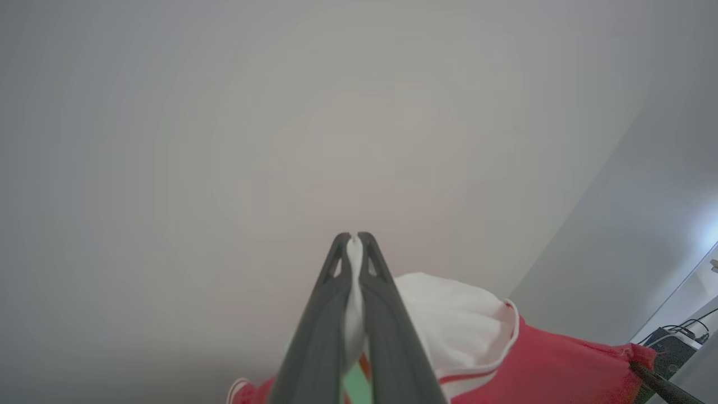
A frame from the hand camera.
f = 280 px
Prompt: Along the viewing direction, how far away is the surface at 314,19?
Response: I'd say 262 mm.

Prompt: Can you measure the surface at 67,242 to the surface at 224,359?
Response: 223 mm or so.

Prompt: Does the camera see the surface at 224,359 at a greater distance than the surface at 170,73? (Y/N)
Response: Y

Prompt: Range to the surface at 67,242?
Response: That's 253 mm.

